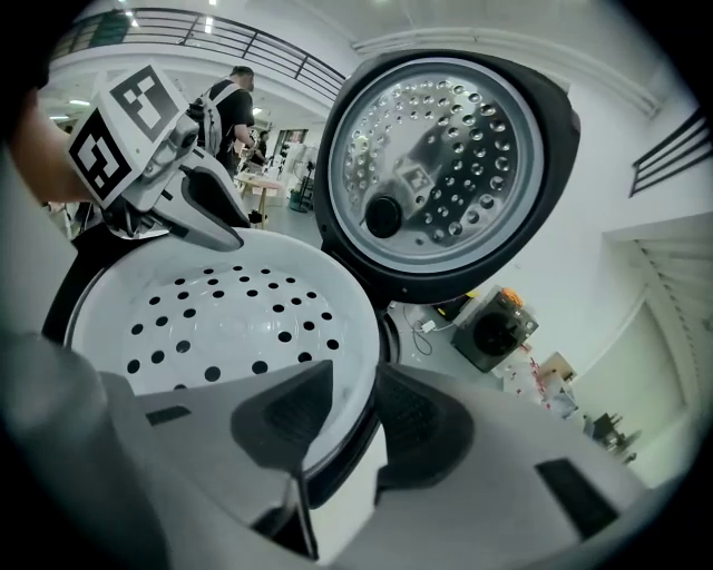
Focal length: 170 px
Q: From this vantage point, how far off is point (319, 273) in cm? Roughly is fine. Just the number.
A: 18
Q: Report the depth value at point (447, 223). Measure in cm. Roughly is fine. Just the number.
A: 14
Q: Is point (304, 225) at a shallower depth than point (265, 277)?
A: No.
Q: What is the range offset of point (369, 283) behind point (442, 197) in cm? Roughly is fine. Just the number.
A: 6
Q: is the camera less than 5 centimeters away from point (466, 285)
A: No.
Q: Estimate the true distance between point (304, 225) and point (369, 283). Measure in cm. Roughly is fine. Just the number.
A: 318
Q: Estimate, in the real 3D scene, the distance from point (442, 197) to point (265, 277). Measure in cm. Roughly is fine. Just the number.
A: 20
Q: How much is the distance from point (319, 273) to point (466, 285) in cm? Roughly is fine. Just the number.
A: 14
